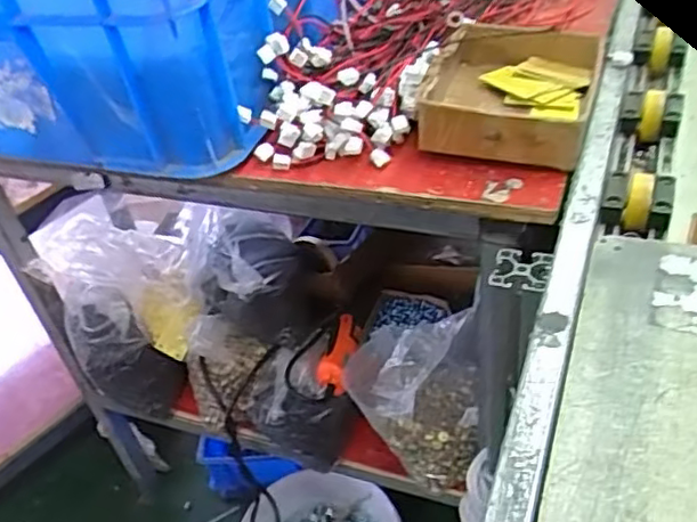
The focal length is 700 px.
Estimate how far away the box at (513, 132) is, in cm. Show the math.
Edge pixels: (422, 85), (590, 108)
Real span ~ 15.1 cm
Apparent span = sqrt((590 - 422)**2 + (108 - 85)**2) = 170 px
Distance from the camera = focal length * real span / apparent span = 700 * 15.1 / 170 = 62.2 cm
